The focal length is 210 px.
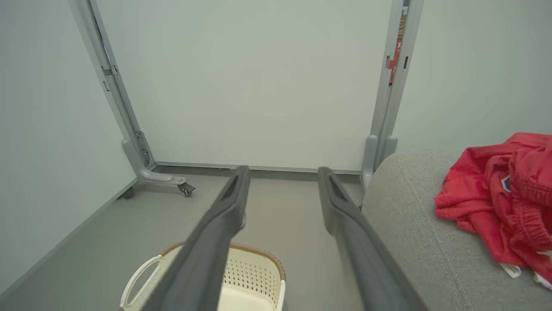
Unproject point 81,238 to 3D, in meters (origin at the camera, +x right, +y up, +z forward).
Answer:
(-0.680, -0.293, 0.713)

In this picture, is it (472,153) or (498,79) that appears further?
(498,79)

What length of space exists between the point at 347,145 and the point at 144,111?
82.4cm

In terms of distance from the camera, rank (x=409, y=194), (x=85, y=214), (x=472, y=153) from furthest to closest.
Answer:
(x=85, y=214), (x=409, y=194), (x=472, y=153)

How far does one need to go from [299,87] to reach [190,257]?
712 mm

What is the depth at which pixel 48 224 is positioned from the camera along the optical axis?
1.833 ft

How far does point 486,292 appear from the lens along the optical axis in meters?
0.201

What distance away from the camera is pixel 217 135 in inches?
33.85

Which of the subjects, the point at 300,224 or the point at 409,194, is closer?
the point at 409,194

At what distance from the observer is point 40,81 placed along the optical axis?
0.522 m

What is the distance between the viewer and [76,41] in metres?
0.600

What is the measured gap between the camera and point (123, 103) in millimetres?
821

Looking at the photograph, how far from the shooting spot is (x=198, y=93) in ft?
2.569

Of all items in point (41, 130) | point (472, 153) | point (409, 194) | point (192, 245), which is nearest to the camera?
point (192, 245)

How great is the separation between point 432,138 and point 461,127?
9.0 cm

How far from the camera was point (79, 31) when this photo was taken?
1.979ft

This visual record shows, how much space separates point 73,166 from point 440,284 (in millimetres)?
898

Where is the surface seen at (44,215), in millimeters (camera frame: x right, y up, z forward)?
(-634, -165, 547)

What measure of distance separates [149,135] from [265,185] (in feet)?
1.795

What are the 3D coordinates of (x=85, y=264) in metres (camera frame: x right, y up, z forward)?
(-0.591, -0.339, 0.628)

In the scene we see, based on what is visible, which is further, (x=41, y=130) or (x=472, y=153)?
(x=41, y=130)

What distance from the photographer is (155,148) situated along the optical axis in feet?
3.088

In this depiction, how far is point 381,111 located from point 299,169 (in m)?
0.368
